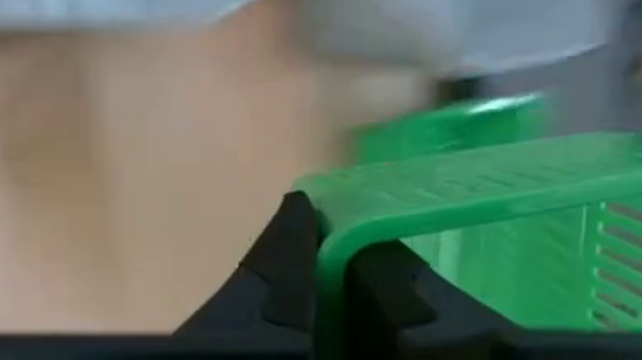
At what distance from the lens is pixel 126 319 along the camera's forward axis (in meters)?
0.28

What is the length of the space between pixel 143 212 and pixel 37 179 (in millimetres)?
57

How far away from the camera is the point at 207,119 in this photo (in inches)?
11.39

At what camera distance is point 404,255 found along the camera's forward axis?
8.2cm

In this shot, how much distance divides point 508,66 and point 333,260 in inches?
9.67

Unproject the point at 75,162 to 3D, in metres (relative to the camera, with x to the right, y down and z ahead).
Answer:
(-0.120, -0.008, 0.248)

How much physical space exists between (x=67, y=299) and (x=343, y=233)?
0.739 ft

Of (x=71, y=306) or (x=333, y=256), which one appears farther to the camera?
(x=71, y=306)

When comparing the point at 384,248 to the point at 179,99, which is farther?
the point at 179,99

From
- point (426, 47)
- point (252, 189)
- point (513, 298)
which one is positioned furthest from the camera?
point (252, 189)

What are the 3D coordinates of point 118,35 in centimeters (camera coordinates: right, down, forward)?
(-10.1, -7.2, 25.1)

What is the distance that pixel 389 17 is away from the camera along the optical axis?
0.805 feet

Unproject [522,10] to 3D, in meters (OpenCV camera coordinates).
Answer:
(0.121, -0.104, 0.337)

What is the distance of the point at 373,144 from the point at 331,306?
255 mm

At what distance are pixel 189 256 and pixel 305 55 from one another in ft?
0.44

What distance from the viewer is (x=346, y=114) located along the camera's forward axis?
0.33 metres

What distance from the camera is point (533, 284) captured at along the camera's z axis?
0.581ft

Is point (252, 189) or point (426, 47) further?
point (252, 189)

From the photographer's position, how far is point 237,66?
296mm

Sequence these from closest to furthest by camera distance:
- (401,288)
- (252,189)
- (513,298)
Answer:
(401,288)
(513,298)
(252,189)

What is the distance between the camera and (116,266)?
0.27 metres

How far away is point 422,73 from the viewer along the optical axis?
0.35 m

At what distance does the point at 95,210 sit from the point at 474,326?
0.769 feet
